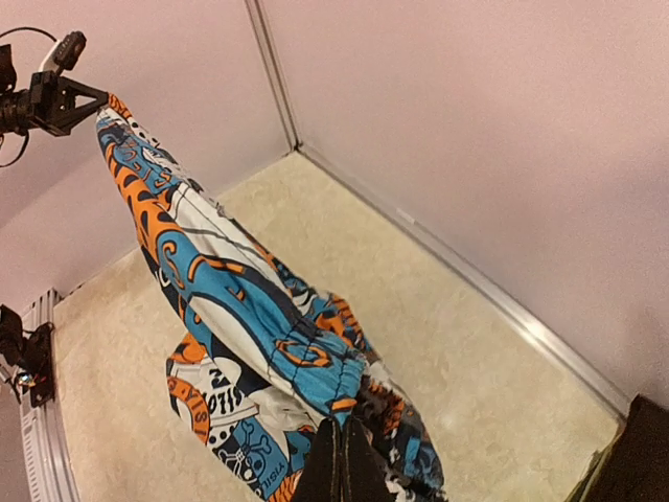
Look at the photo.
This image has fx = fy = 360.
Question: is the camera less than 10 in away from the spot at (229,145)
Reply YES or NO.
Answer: NO

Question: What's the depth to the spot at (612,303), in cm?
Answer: Estimated at 32.1 cm.

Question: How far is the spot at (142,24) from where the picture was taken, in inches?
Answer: It's about 20.3 in away.

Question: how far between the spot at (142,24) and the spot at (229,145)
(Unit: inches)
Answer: Roughly 13.9 in.

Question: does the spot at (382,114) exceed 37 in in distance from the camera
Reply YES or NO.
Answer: NO

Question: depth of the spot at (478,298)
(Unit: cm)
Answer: I'd estimate 49.3 cm.

